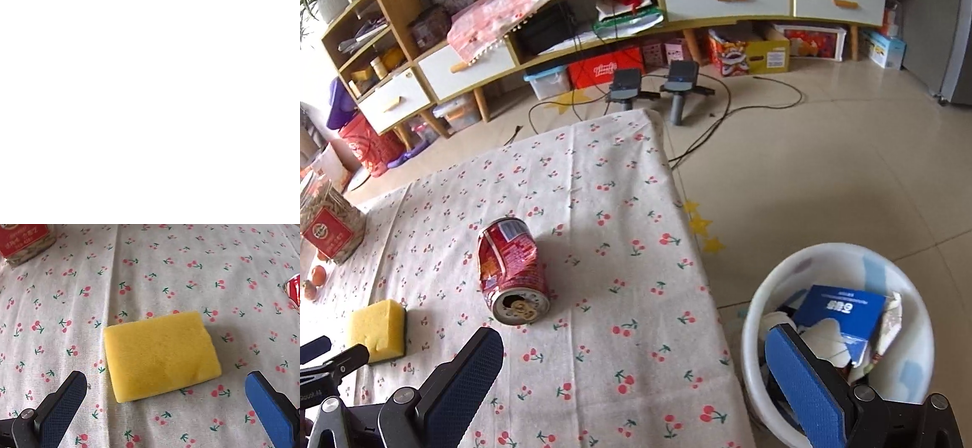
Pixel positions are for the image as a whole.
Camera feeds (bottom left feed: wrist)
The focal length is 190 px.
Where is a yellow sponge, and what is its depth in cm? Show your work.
Pixel: (160, 354)
Edges: (107, 367), (212, 341)
Span in pixels = √((212 - 107)² + (367 - 341)²) = 108 px
True span ≈ 8.4 cm
Depth = focal length × true span / span in pixels = 190 × 8.4 / 108 = 14.8 cm
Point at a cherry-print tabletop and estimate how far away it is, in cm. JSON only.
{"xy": [173, 249], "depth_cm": 23.7}
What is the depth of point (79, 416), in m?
0.136
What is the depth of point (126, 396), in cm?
12.6
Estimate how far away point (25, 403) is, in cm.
13.3
